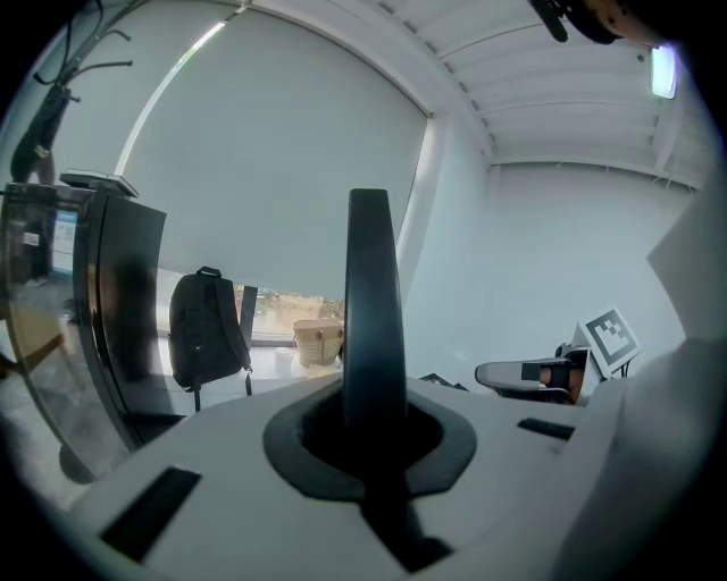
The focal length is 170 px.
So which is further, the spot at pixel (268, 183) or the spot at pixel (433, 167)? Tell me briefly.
The spot at pixel (433, 167) is further away.

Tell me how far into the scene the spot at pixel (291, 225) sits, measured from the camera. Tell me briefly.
About 880mm from the camera.

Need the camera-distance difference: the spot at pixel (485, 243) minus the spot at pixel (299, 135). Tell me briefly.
Roughly 987mm.

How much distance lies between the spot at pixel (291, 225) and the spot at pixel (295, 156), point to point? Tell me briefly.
Approximately 397mm.

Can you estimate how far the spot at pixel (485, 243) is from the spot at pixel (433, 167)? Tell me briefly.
1126mm or so.

